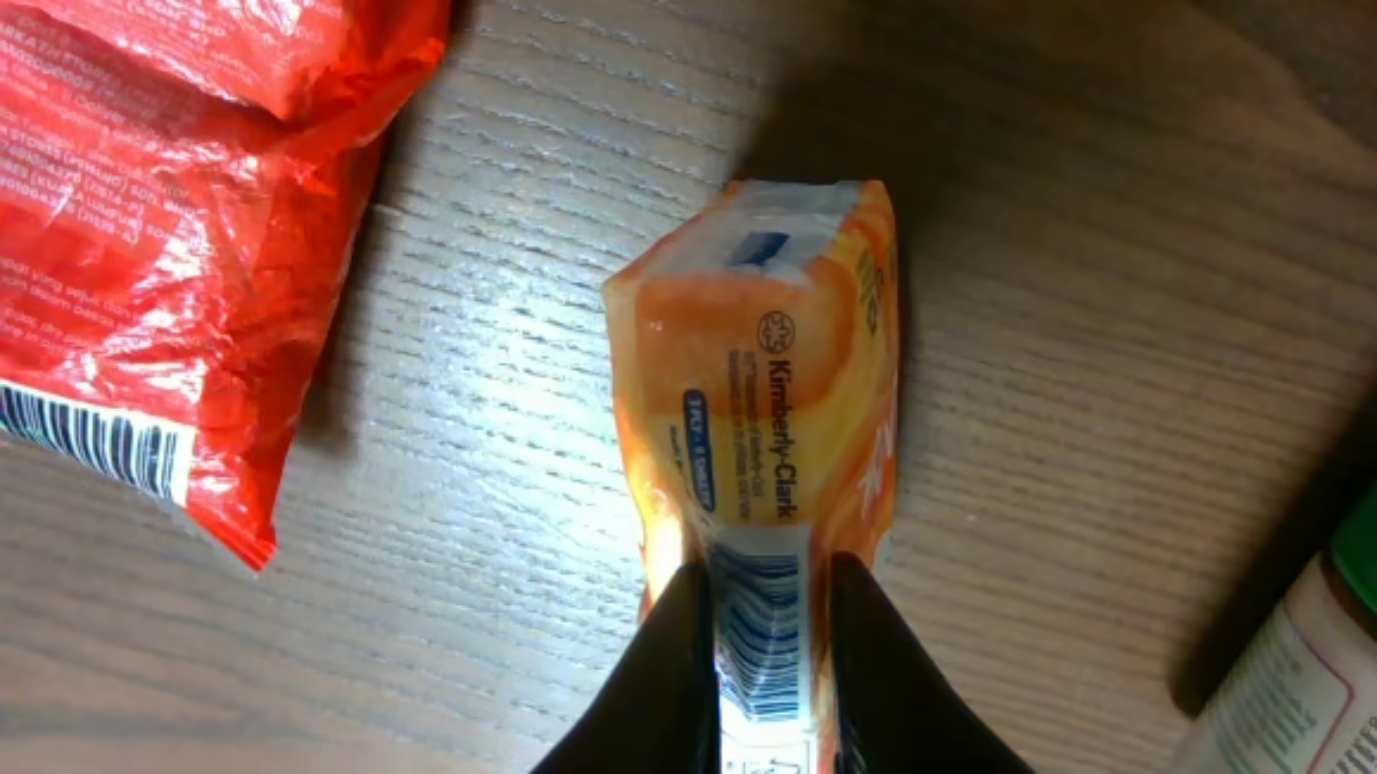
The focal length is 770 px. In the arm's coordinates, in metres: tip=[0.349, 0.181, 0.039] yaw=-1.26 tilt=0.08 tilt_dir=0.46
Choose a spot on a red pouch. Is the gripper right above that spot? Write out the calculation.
Red pouch: at (181, 200)
Spot straight below the gripper: (751, 626)
Offset right in the picture ≈ -0.075 m
Offset up in the picture ≈ 0.049 m
Picture right, in the arm's axes = (cos(yaw), sin(yaw)) = (cos(-1.26), sin(-1.26)) = (0.306, -0.952)
Picture up, in the arm's axes = (-sin(yaw), cos(yaw)) = (0.952, 0.306)
Move = offset right × picture right + offset up × picture up = -0.075 × (0.306, -0.952) + 0.049 × (0.952, 0.306) = (0.024, 0.086) m
New position = tip + move = (0.349, 0.181) + (0.024, 0.086) = (0.373, 0.267) m
Length of the move = √(0.024² + 0.086²) = 0.089 m
Lined up (within 0.02 m)? 0.089 ≥ 0.02, so no
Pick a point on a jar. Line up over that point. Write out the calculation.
Jar: at (1368, 689)
Spot straight below the gripper: (751, 626)
Offset right in the picture ≈ 0.087 m
Offset up in the picture ≈ -0.019 m
Picture right, in the arm's axes = (cos(yaw), sin(yaw)) = (cos(-1.26), sin(-1.26)) = (0.306, -0.952)
Picture up, in the arm's axes = (-sin(yaw), cos(yaw)) = (0.952, 0.306)
Move = offset right × picture right + offset up × picture up = 0.087 × (0.306, -0.952) + (-0.019) × (0.952, 0.306) = (0.009, -0.089) m
New position = tip + move = (0.349, 0.181) + (0.009, -0.089) = (0.358, 0.092) m
Length of the move = √(0.009² + (-0.089)²) = 0.089 m
Lined up before the move (within 0.02 m)? 0.089 ≥ 0.02, so no
